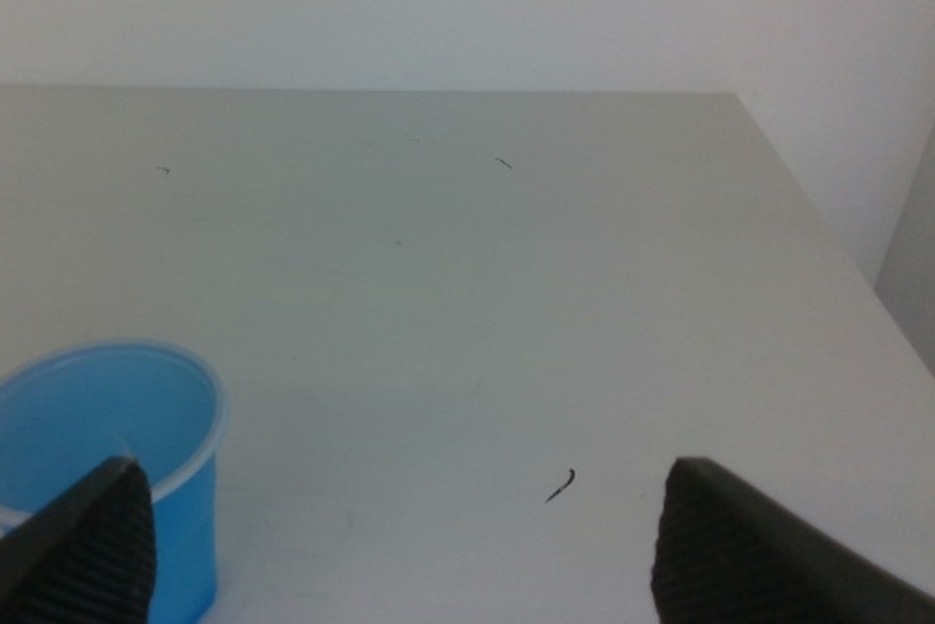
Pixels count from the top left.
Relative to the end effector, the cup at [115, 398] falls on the left.
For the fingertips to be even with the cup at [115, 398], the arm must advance 13 cm.
